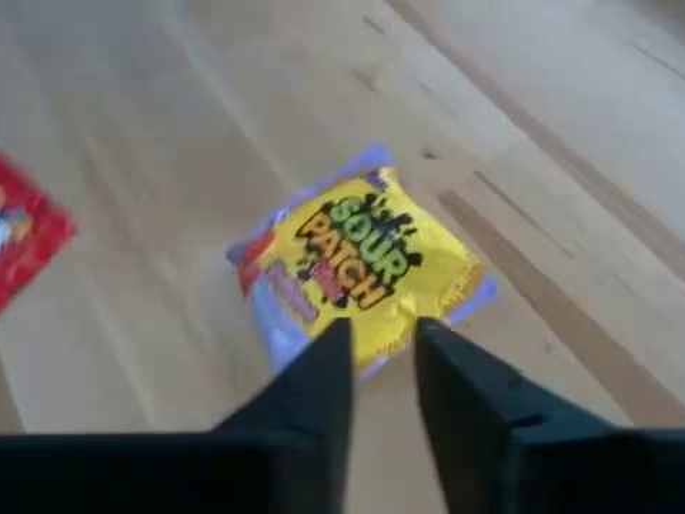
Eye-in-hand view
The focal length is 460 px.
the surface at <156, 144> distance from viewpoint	210mm.
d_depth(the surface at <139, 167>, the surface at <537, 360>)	55mm.
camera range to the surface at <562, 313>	156mm.
